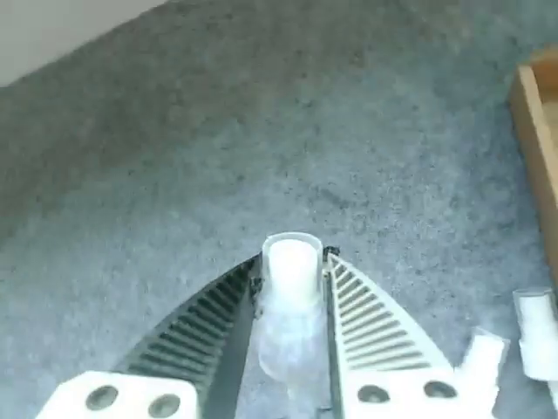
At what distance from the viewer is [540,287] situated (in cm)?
21.0

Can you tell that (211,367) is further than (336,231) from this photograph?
No

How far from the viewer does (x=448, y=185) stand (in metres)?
0.229

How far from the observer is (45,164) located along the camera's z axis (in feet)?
1.106

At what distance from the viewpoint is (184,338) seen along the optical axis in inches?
3.65

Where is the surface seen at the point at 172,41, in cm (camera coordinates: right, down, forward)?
(-8.1, -12.7, 30.0)

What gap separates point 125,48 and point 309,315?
28.2cm

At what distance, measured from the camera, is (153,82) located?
11.97 inches

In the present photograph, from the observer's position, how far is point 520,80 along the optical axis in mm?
184

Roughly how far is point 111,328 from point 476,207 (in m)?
0.268

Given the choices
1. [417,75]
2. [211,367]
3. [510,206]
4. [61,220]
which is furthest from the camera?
[61,220]

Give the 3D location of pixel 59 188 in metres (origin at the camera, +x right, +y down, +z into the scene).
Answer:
(-0.183, -0.018, 0.330)

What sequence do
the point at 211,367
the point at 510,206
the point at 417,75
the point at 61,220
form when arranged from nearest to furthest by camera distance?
the point at 211,367
the point at 510,206
the point at 417,75
the point at 61,220

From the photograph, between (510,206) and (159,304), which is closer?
(510,206)

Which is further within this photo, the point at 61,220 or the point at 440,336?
the point at 61,220

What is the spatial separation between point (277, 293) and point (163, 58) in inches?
9.58

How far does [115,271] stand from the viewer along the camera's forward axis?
1.000 feet

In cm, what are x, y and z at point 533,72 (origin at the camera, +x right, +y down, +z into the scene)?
(12.2, -6.6, 18.9)

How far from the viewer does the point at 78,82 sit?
33.0 centimetres

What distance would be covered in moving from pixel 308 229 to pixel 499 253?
0.110 meters

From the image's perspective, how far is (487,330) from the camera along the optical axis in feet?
0.712

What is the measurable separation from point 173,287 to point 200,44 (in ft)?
0.589
